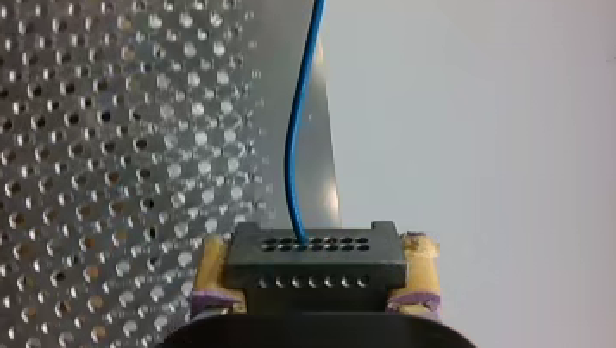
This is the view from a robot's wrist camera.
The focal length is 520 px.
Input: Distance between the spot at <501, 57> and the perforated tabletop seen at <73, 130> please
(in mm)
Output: 1007 mm.
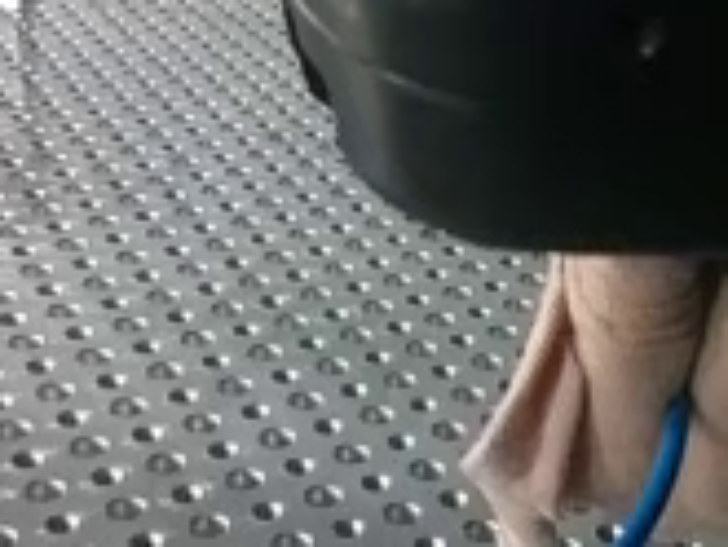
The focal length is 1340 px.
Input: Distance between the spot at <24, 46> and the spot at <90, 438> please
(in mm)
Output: 317 mm.
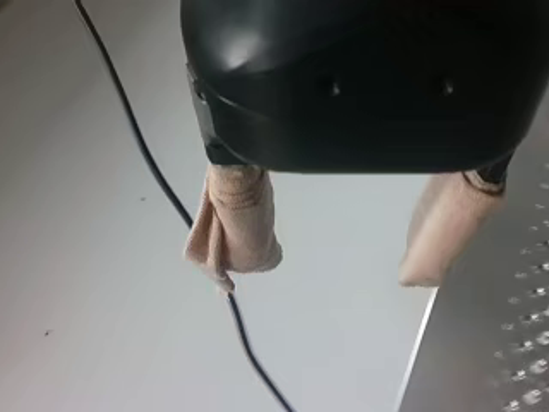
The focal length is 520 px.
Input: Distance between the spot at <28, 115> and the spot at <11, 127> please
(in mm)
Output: 62 mm.
